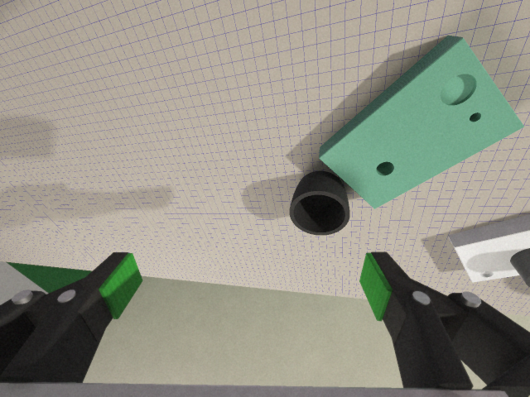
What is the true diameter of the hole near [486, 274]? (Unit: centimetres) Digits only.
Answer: 1
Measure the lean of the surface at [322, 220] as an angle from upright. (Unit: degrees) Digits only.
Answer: 4
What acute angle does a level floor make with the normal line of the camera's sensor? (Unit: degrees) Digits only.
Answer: 50
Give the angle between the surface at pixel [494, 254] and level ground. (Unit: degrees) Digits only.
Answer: 0
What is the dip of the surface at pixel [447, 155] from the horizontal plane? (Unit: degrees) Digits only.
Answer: 0
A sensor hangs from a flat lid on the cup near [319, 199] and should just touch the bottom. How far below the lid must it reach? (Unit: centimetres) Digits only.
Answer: 3
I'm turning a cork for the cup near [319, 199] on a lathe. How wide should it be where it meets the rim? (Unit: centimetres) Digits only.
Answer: 4
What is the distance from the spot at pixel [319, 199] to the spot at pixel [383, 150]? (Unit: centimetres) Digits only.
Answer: 8
